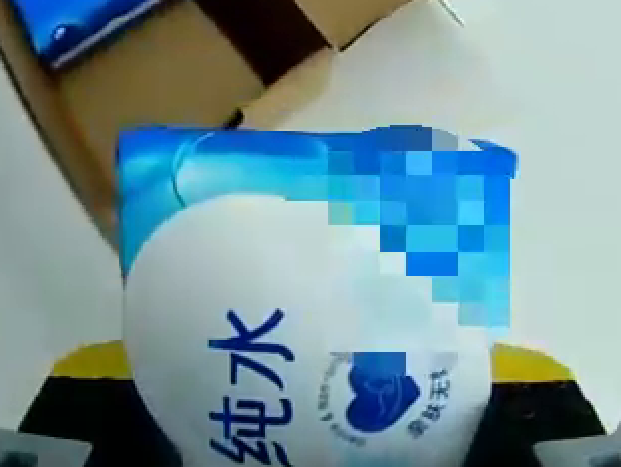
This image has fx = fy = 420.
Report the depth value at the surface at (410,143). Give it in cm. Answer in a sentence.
I'd estimate 8.4cm.
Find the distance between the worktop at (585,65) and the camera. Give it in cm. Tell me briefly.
36.0cm.
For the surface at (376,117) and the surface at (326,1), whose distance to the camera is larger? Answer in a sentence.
It's the surface at (376,117).
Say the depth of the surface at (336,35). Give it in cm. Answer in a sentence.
Its depth is about 21.5cm.
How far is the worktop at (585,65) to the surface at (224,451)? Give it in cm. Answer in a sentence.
I'd say 47.3cm.
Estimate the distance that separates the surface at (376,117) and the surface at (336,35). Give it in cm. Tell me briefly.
Somewhere around 10.9cm.
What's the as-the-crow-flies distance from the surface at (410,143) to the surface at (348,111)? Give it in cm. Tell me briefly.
About 24.0cm apart.
